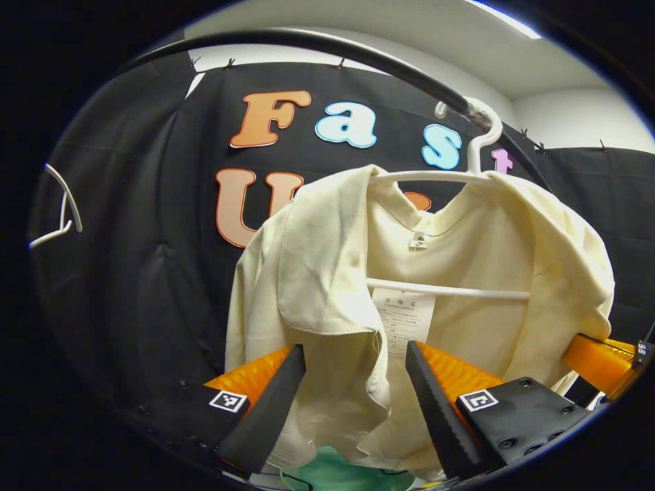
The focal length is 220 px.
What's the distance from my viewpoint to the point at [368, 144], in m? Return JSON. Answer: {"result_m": 0.69}
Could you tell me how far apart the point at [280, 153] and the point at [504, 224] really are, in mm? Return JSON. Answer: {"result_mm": 717}
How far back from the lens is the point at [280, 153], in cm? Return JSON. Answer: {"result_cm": 68}
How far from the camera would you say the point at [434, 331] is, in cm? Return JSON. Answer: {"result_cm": 16}
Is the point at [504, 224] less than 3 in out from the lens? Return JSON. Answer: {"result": false}
